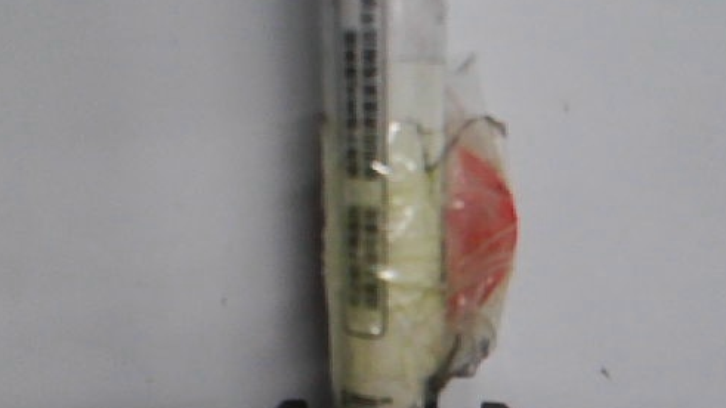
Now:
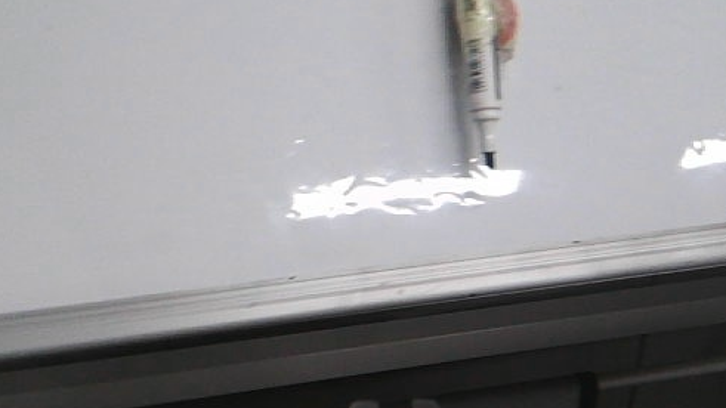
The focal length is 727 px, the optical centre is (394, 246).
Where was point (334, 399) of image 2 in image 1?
out of view
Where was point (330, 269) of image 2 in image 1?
out of view
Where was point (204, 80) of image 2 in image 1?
out of view
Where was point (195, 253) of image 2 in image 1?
out of view
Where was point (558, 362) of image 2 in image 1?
out of view
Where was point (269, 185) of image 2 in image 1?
out of view
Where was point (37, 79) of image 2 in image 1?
out of view
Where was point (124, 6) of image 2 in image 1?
out of view
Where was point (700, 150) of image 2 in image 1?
out of view
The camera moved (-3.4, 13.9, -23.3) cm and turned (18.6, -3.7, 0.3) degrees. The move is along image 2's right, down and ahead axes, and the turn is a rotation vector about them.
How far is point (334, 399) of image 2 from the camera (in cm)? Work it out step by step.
Same point in image 1: out of view, so can't triangulate
Estimated depth ~ 40.1 cm
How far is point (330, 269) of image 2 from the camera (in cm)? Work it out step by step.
Same point in image 1: out of view, so can't triangulate
Estimated depth ~ 33.1 cm
